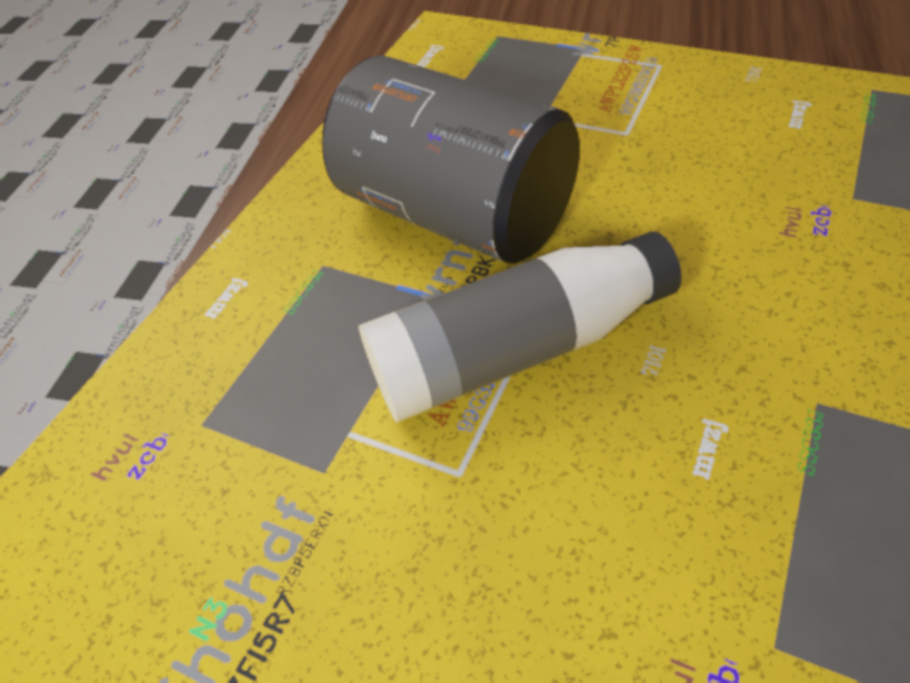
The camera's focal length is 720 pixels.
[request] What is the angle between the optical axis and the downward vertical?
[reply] 39°
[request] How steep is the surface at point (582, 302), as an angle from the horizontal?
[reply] 47°
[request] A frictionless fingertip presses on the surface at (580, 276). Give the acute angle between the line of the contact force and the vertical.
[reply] 19°
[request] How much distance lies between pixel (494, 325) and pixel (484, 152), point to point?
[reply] 7.8 centimeters
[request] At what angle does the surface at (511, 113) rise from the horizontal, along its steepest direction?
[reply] 1°
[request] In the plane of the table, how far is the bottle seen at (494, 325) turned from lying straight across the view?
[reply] 23°
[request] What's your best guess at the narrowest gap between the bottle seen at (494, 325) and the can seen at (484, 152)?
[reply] 1.4 centimeters
